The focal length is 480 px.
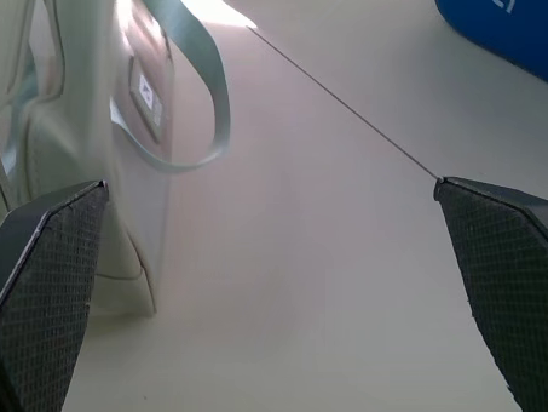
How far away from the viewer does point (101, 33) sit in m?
0.201

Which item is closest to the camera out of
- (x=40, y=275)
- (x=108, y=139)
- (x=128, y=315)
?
(x=40, y=275)

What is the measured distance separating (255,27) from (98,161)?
0.339 m

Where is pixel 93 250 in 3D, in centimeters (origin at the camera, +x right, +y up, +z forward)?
(-3.5, -0.9, 9.1)

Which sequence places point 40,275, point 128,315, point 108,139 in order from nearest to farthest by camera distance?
point 40,275
point 108,139
point 128,315

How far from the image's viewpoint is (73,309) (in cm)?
7.8

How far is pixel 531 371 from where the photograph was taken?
77mm

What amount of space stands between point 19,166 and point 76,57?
0.181 ft

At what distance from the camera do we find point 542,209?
3.08 inches

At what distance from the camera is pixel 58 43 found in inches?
7.94

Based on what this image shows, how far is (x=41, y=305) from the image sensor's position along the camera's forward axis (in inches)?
2.63

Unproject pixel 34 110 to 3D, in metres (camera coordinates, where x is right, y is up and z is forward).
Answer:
(-0.092, 0.036, 0.173)

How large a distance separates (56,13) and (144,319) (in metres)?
0.168

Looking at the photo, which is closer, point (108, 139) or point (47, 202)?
point (47, 202)

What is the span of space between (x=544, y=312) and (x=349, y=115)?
1.060 ft

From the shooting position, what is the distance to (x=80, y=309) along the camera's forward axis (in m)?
0.082

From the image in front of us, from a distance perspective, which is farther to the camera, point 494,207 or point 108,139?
point 108,139

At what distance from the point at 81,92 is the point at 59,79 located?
15 mm

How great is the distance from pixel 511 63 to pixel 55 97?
15.33 inches

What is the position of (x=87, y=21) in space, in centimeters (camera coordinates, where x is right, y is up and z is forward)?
(-8.5, 8.4, 20.5)

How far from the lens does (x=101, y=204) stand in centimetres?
9.6

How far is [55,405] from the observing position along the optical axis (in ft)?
0.234

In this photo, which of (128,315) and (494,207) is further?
(128,315)
